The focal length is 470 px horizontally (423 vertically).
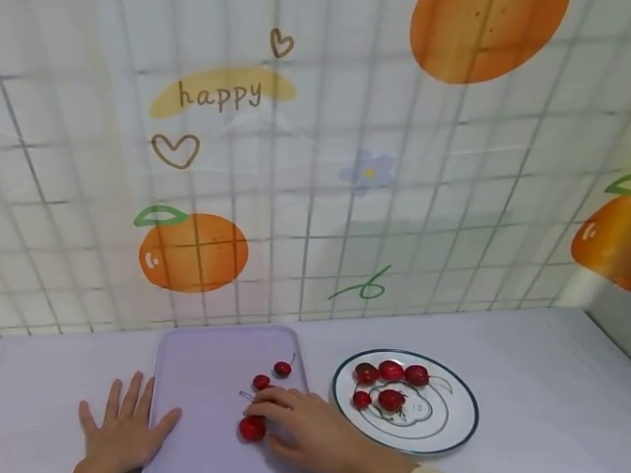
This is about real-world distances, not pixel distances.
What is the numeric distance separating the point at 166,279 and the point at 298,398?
27.4 centimetres

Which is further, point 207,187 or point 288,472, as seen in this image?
point 207,187

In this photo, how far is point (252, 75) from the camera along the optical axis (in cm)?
51.1

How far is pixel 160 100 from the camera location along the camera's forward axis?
496 millimetres

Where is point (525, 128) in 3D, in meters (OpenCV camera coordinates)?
(0.236, -0.138, 0.613)

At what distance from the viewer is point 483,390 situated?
2.169 feet

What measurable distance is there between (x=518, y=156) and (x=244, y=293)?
0.41m

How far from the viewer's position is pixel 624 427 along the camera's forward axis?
24.63 inches

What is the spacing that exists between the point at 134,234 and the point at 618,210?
2.150 ft

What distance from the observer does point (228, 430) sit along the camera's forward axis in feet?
1.86

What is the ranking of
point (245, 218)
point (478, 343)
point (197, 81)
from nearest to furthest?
1. point (197, 81)
2. point (245, 218)
3. point (478, 343)

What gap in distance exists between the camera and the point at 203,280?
67.5cm

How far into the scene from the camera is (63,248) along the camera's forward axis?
61.5cm

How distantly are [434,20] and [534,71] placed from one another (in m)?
0.14

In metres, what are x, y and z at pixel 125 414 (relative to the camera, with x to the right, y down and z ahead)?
(-0.249, 0.263, 0.568)

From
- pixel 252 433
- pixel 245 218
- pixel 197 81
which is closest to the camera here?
pixel 197 81

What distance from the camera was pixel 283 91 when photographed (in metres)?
0.53

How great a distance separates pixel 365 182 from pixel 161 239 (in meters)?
0.28

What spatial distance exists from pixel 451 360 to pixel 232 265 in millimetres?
347

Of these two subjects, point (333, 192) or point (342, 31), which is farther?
point (333, 192)

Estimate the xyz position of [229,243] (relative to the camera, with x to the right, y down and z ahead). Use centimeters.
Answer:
(-12.0, 1.1, 64.1)

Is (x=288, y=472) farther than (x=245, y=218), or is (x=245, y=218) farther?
(x=245, y=218)

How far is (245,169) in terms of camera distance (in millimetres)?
578
